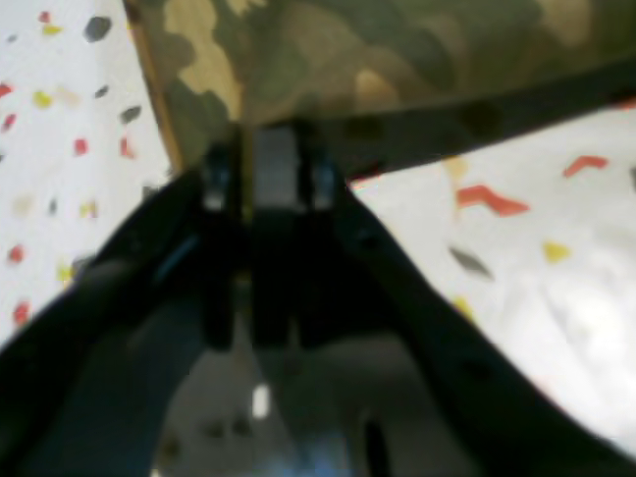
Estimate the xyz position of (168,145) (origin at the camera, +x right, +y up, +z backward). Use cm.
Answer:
(-5.7, 3.5, -19.6)

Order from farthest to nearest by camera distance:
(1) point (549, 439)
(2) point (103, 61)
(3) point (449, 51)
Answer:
1. (2) point (103, 61)
2. (3) point (449, 51)
3. (1) point (549, 439)

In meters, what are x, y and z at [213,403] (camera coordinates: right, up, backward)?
(-0.035, -0.054, -0.178)

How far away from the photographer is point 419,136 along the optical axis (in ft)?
0.570

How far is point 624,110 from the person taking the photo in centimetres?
16.2

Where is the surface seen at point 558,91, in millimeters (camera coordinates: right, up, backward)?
(73, 45, -168)

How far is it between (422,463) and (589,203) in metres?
0.119

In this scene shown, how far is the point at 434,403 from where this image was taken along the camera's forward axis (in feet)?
0.208

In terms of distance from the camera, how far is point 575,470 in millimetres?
56

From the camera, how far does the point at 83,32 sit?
0.219 m

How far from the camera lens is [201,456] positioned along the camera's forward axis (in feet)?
0.580

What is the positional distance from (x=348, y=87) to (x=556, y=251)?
7.8cm

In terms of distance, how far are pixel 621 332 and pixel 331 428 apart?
0.278 feet

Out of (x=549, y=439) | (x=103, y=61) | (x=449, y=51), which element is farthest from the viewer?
(x=103, y=61)

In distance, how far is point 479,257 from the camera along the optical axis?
0.165 meters

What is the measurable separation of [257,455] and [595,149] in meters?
0.137

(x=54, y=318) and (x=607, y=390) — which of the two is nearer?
(x=54, y=318)

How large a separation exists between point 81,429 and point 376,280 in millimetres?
43

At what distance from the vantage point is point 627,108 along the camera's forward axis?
0.162 m

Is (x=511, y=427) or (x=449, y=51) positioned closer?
(x=511, y=427)

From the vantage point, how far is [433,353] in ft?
0.223

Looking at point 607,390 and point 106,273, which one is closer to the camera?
point 106,273

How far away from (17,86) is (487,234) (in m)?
0.207
